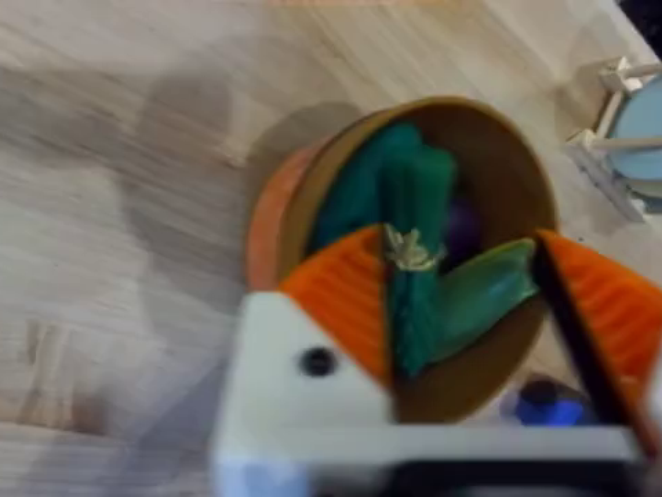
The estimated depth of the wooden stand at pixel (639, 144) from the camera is 0.39 meters.
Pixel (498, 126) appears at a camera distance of 0.25 meters.
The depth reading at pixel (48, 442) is 0.22 meters.
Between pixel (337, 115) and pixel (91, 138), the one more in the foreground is pixel (91, 138).
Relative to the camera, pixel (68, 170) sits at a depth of 0.23 meters.
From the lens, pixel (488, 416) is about 0.38 meters away.
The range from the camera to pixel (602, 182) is 0.43 meters.
